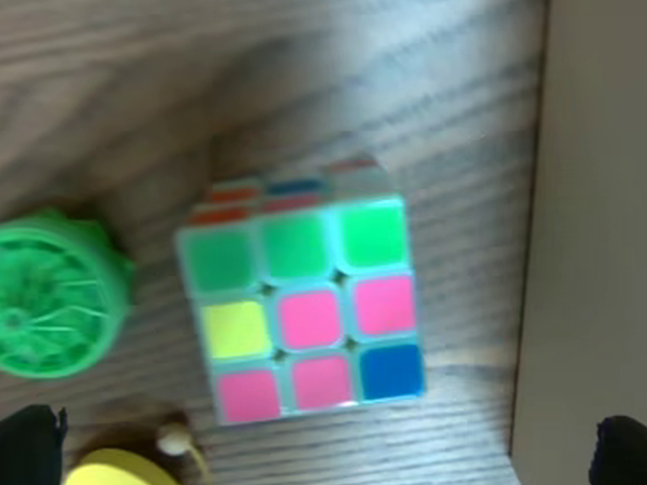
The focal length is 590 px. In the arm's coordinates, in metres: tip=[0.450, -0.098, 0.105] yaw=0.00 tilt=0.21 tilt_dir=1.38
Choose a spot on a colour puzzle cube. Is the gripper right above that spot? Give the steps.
Colour puzzle cube: pixel (289, 244)
Going straight down, the gripper lands at: (319, 306)
Offset right in the picture ≈ -0.007 m
Offset up in the picture ≈ 0.016 m
Picture right, in the arm's axes = (cos(yaw), sin(yaw)) = (cos(0.00), sin(0.00)) = (1.000, 0.000)
Picture up, in the arm's axes = (-sin(yaw), cos(yaw)) = (0.000, 1.000)
Move = offset right × picture right + offset up × picture up = -0.007 × (1.000, 0.000) + 0.016 × (0.000, 1.000) = (-0.007, 0.016) m
Target = tip + move = (0.450, -0.098) + (-0.007, 0.016) = (0.443, -0.082) m
Distance to move = √((-0.007)² + 0.016²) = 0.017 m
Lined up (within 0.02 m)? 0.017 < 0.02, so yes
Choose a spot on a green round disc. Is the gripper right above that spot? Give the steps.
Green round disc: pixel (40, 277)
Going straight down, the gripper lands at: (319, 306)
Offset right in the picture ≈ -0.084 m
Offset up in the picture ≈ -0.004 m
Picture right, in the arm's axes = (cos(yaw), sin(yaw)) = (cos(0.00), sin(0.00)) = (1.000, 0.000)
Picture up, in the arm's axes = (-sin(yaw), cos(yaw)) = (0.000, 1.000)
Move = offset right × picture right + offset up × picture up = -0.084 × (1.000, 0.000) + (-0.004) × (0.000, 1.000) = (-0.084, -0.004) m
Target = tip + move = (0.450, -0.098) + (-0.084, -0.004) = (0.366, -0.102) m
Distance to move = √((-0.084)² + (-0.004)²) = 0.084 m
Lined up (within 0.02 m)? 0.084 ≥ 0.02, so no
